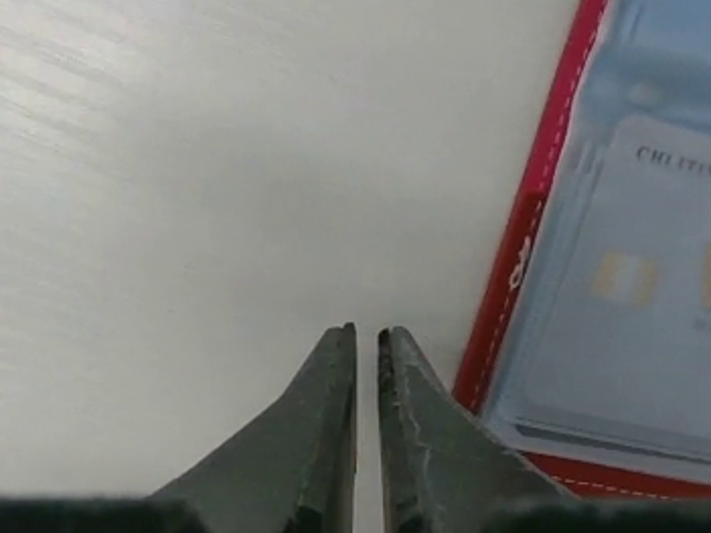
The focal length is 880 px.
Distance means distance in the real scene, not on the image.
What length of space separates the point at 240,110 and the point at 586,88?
5.7 cm

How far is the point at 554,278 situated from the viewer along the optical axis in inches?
5.92

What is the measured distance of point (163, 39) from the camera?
139 mm

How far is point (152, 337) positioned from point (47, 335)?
18mm

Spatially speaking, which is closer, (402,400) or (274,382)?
(402,400)

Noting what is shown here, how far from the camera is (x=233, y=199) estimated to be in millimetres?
149

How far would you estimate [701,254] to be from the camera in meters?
0.153

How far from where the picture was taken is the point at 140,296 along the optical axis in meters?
0.153

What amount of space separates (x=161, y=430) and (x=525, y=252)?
2.89 inches

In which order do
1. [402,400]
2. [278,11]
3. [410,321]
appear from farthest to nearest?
[410,321] → [278,11] → [402,400]

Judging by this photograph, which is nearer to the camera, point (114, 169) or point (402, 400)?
point (402, 400)

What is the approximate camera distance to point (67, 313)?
15.2 centimetres

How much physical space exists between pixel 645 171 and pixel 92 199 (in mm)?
93

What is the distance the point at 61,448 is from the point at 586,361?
0.096 meters

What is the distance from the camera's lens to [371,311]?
0.521ft

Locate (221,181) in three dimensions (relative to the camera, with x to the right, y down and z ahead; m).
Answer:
(-0.022, -0.014, 0.148)

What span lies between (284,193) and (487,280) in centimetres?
4.0

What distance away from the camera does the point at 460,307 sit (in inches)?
6.33

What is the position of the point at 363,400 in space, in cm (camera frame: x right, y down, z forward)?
(0.1, 1.6, 10.8)

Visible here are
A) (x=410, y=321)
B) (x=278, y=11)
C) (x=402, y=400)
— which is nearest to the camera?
(x=402, y=400)

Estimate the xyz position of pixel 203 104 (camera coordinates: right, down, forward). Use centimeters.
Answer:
(-2.5, -2.7, 14.3)

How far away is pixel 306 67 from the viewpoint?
5.65 inches
